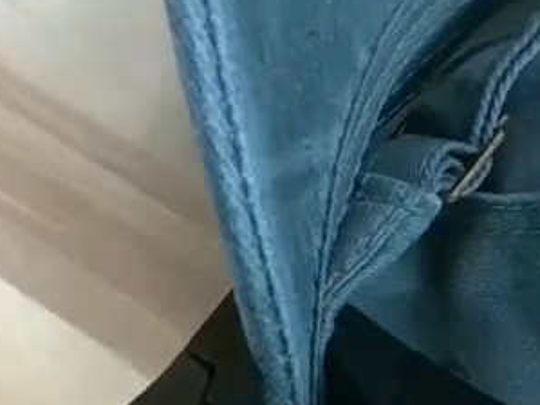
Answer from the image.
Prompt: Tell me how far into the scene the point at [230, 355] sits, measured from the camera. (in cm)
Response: approx. 7.3 centimeters

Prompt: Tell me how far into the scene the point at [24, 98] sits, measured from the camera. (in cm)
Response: approx. 14.1 centimeters

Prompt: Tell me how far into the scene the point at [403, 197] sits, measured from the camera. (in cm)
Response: approx. 11.5 centimeters

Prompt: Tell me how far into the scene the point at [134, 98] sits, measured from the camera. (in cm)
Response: approx. 13.6 centimeters

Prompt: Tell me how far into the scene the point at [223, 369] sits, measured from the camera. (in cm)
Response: approx. 6.9 centimeters

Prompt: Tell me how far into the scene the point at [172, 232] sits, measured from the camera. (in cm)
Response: approx. 14.2 centimeters

